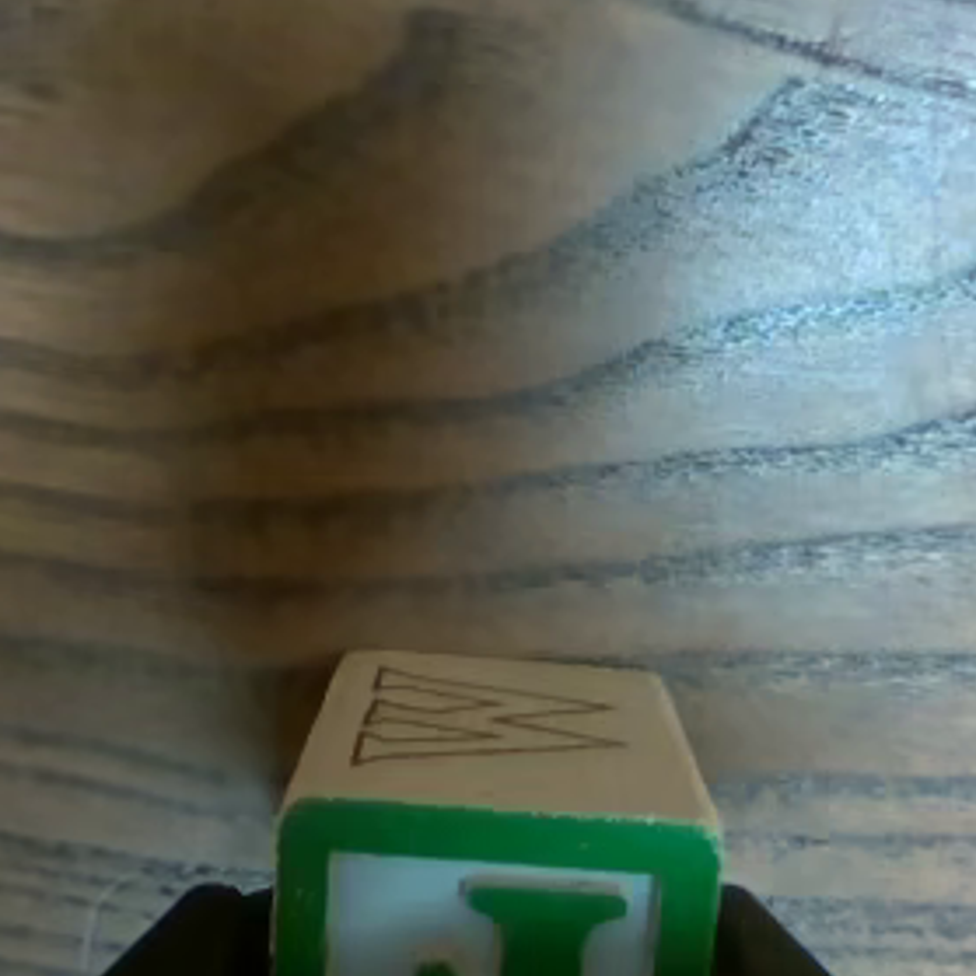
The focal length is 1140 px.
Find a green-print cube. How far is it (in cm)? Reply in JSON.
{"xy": [501, 844], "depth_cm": 7.7}
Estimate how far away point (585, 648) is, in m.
0.106
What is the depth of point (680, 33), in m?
0.094
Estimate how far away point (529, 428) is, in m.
0.101
